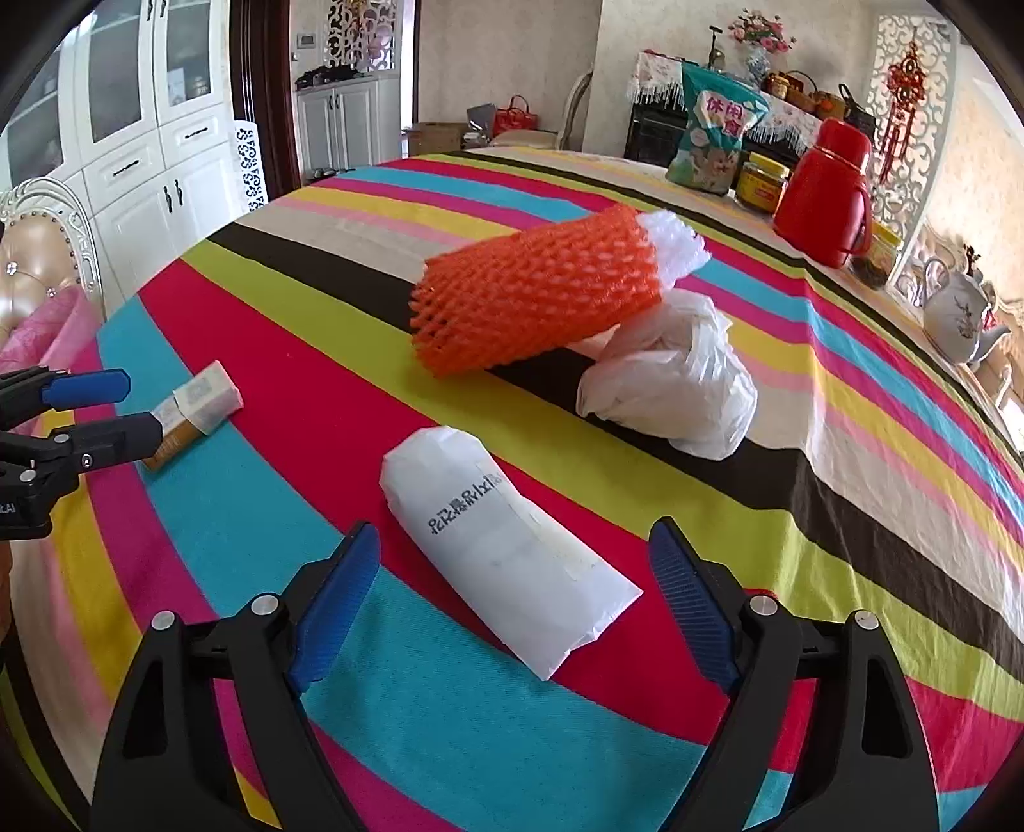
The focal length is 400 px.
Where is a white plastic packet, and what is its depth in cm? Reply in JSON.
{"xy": [545, 593], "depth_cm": 11.1}
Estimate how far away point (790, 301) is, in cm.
30.5
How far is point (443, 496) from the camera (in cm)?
12.7
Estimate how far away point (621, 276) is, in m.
0.146
